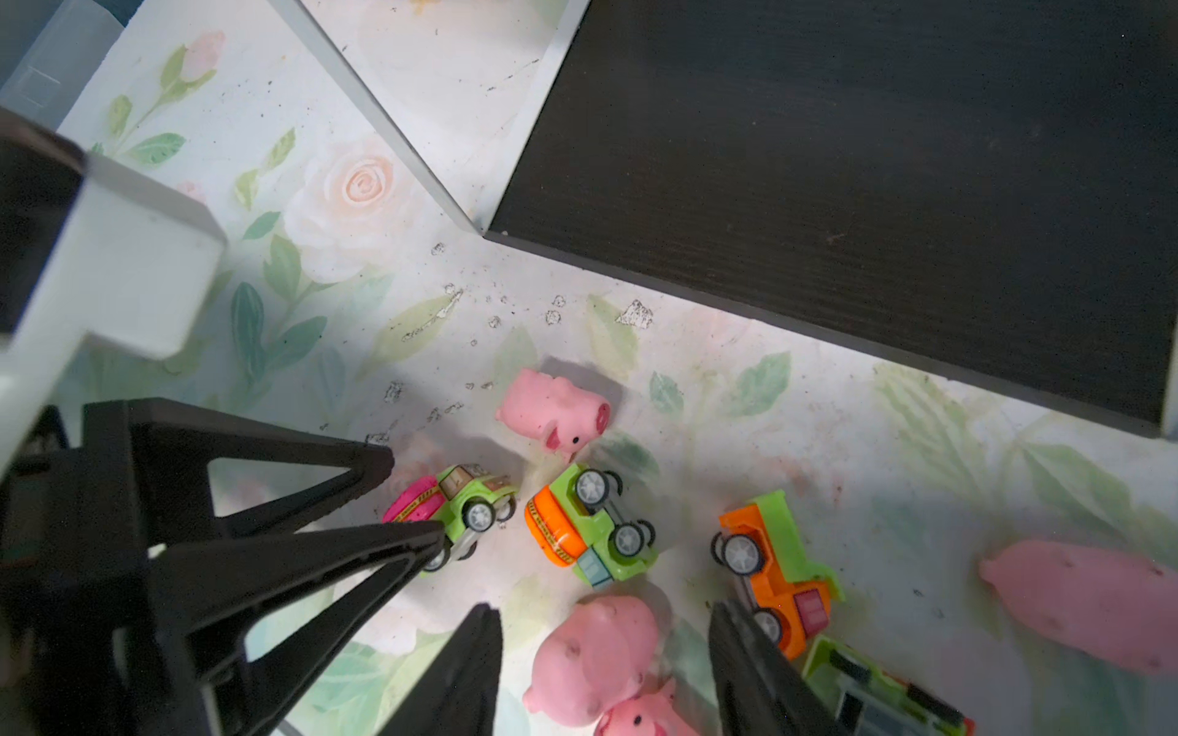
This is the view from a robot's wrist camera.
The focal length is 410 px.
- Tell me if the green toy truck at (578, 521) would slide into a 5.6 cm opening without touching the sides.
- Yes
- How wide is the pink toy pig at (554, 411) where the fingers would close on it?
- I'd estimate 2.6 cm.
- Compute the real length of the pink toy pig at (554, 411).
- I make the pink toy pig at (554, 411) about 4.3 cm.
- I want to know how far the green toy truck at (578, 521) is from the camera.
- Roughly 15.8 cm from the viewpoint.
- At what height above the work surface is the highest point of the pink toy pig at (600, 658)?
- It reaches 3.5 cm.
